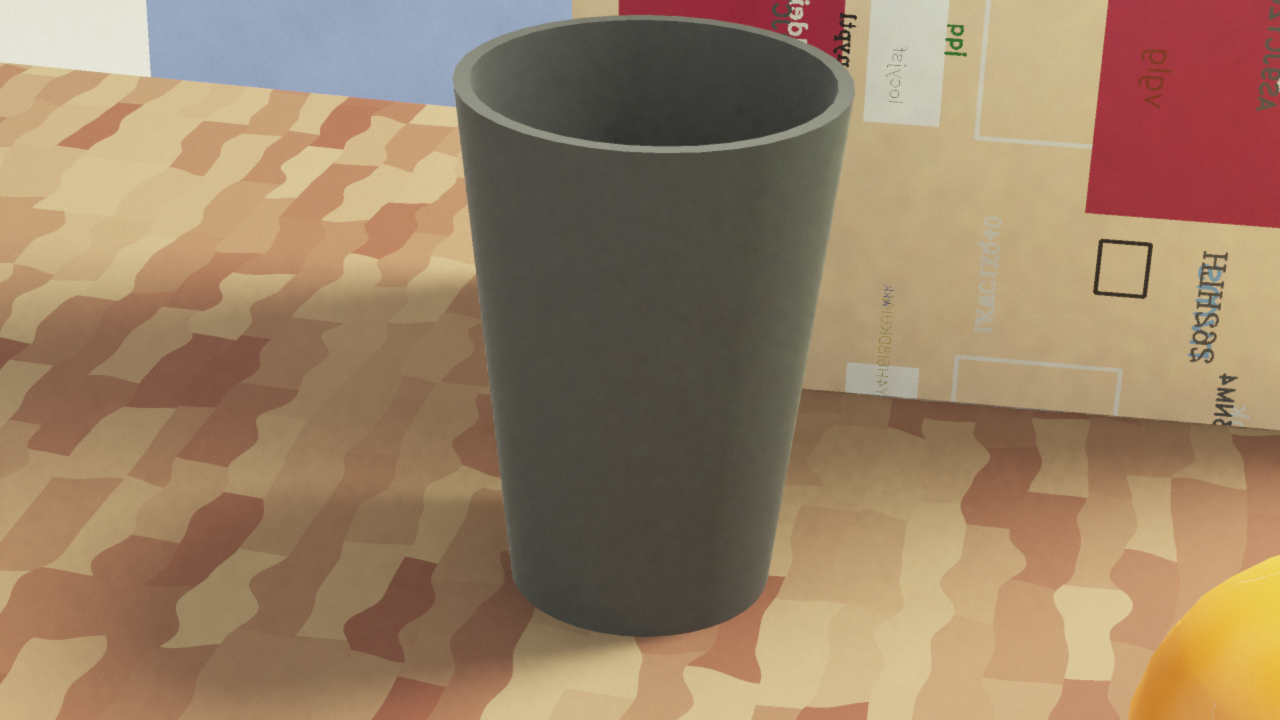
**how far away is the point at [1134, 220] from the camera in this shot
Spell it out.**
fifty-six centimetres

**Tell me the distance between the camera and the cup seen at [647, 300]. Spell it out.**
forty-five centimetres

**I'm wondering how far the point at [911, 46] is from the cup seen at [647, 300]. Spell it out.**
twelve centimetres

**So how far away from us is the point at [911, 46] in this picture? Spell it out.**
fifty-five centimetres

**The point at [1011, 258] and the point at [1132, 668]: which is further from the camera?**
the point at [1011, 258]

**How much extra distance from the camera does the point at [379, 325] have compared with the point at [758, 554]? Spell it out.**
twelve centimetres

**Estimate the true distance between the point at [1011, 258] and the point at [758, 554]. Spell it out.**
eleven centimetres

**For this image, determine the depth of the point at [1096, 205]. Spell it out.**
fifty-six centimetres

